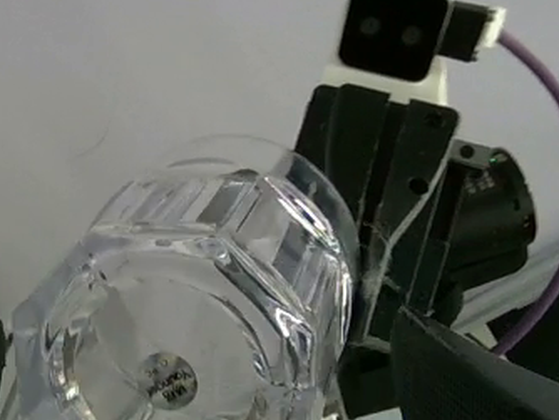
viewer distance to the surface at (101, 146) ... 0.668 meters
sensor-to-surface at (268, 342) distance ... 0.131 meters
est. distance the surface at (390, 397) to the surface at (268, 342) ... 0.288 meters
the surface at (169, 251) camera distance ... 0.127 meters
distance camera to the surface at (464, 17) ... 0.289 meters
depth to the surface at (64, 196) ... 0.688 meters
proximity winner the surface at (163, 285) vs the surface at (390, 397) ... The surface at (163, 285)
